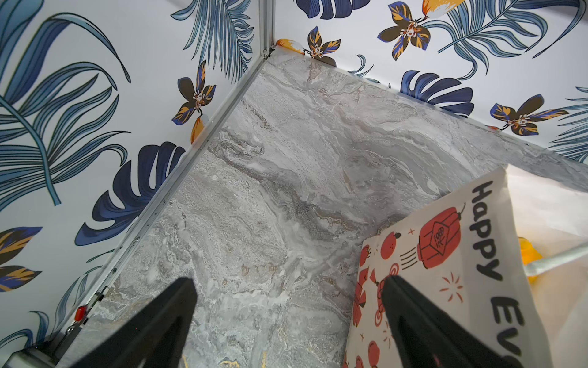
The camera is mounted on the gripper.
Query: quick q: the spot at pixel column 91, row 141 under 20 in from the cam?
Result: Yes
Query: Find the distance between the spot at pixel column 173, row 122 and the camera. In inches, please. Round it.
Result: 15 in, roughly.
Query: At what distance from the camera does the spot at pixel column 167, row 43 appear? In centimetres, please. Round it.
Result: Roughly 31 cm.
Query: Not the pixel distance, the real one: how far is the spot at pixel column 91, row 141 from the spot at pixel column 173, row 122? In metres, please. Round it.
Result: Around 0.14 m.
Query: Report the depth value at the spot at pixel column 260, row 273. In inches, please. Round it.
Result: 13 in or so.
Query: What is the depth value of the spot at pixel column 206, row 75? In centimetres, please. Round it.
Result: That's 43 cm.
